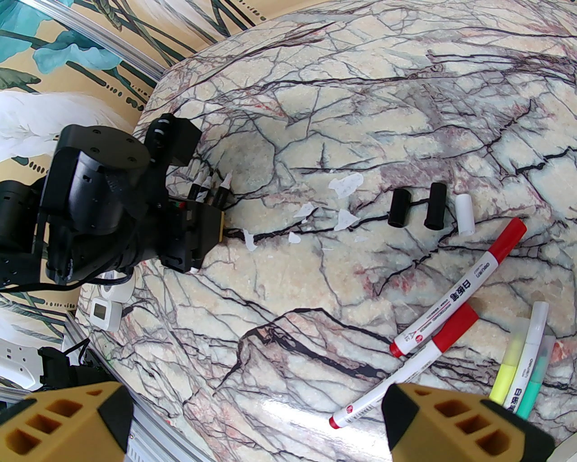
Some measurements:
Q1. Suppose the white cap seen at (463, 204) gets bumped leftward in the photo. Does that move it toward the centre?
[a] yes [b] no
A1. a

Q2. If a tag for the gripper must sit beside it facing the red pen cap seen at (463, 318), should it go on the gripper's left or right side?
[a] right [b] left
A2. a

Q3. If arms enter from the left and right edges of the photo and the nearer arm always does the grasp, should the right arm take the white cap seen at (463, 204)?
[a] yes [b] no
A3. a

